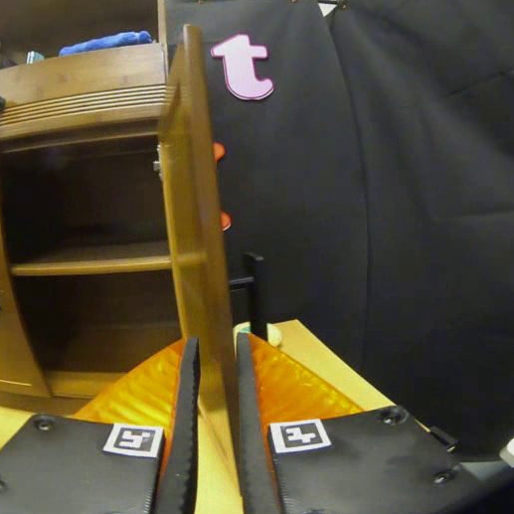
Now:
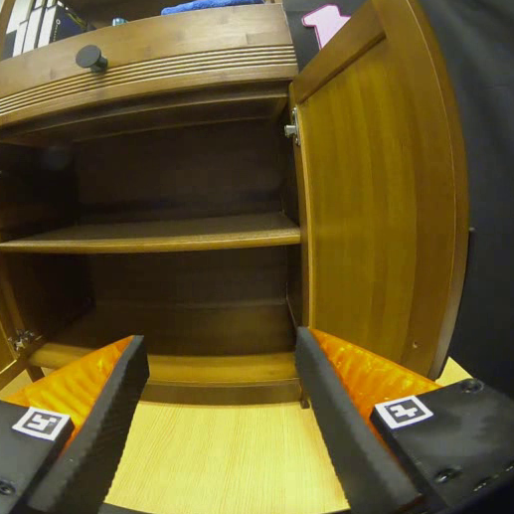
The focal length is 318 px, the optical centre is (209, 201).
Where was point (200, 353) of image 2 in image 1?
[103, 372]
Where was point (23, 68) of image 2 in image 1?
out of view
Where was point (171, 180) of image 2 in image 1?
[74, 209]
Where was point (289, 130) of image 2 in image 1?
[156, 166]
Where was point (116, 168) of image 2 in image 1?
[24, 197]
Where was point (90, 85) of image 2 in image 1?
out of view
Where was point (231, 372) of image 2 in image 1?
hidden
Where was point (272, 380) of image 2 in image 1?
hidden
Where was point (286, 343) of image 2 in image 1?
hidden
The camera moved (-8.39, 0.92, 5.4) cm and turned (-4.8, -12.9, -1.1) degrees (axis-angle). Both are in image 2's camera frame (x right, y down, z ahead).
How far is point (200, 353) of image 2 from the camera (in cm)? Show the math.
In image 1: (103, 372)
Lens distortion: too large to triangulate
Depth: about 60.6 cm
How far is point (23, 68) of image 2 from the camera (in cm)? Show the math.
In image 1: out of view, so can't triangulate
Depth: about 47.1 cm
